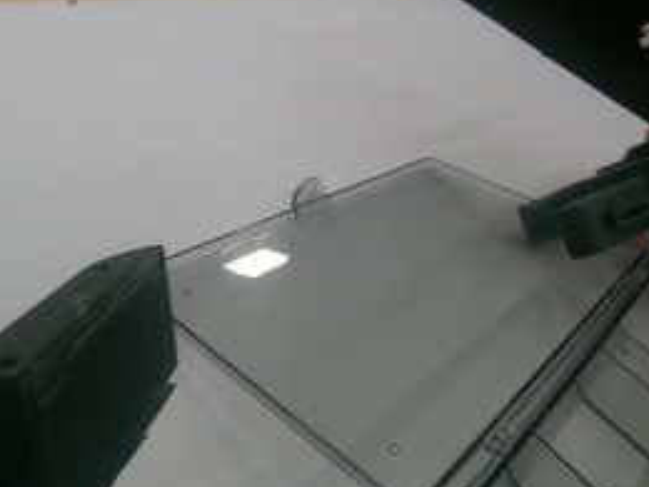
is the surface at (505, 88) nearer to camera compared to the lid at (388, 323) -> no
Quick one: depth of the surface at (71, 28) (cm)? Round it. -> 30 cm
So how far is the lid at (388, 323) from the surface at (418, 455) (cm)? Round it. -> 6 cm
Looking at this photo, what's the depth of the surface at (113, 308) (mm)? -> 77 mm
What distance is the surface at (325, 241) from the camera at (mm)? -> 243 mm
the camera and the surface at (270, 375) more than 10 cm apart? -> yes
